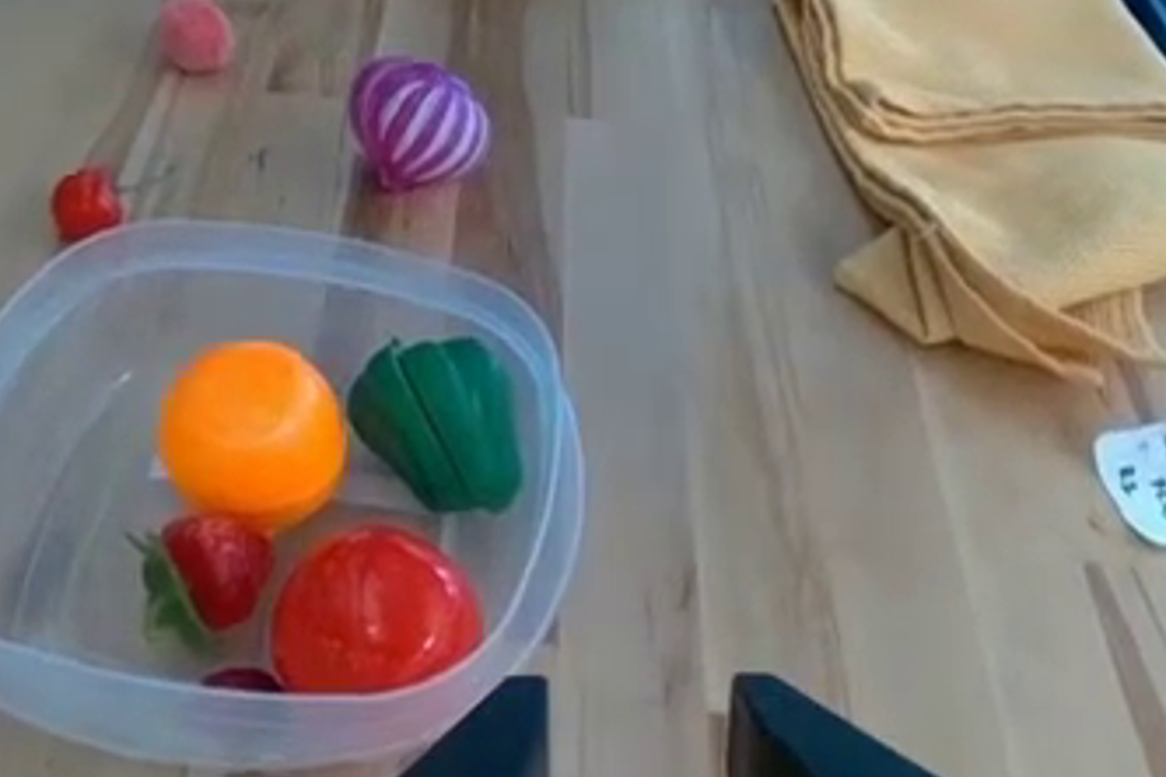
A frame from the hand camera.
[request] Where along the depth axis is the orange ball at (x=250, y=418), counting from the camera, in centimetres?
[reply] 30.6
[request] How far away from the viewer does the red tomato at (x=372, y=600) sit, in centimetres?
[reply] 28.7
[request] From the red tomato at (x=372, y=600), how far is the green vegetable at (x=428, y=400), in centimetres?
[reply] 7.2
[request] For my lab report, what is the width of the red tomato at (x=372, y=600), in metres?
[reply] 0.051
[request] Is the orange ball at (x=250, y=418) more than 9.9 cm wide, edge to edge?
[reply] Nope
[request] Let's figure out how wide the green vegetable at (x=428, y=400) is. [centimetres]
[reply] 4.6
